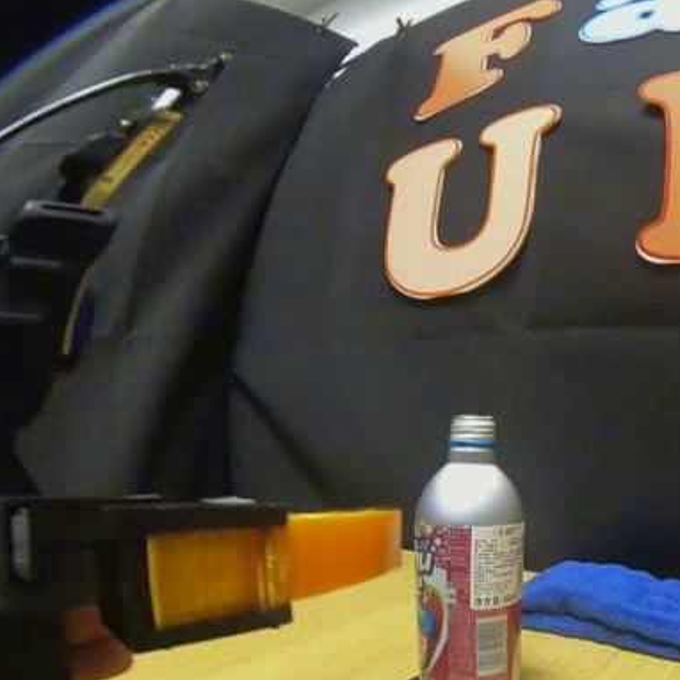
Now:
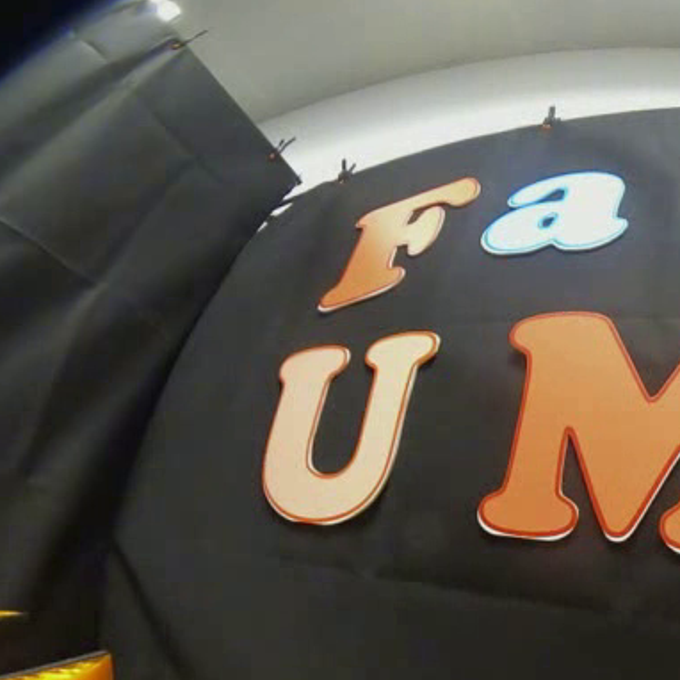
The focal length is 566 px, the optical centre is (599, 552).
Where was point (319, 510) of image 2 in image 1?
[453, 280]
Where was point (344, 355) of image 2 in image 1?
[455, 144]
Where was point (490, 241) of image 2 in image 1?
[588, 34]
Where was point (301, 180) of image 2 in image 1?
[357, 43]
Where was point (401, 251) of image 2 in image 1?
[492, 58]
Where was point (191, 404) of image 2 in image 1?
[292, 233]
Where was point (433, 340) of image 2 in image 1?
[553, 110]
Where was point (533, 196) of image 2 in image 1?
[621, 0]
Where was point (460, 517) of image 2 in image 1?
[614, 257]
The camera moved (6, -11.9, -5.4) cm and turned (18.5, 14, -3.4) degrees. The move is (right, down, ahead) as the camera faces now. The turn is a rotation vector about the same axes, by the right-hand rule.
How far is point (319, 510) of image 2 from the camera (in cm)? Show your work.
In image 1: (453, 280)
Lens distortion: too large to triangulate
Depth by eye ≈ 68.1 cm
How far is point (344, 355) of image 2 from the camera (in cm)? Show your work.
In image 1: (455, 144)
Lens distortion: too large to triangulate
Depth by eye ≈ 72.5 cm
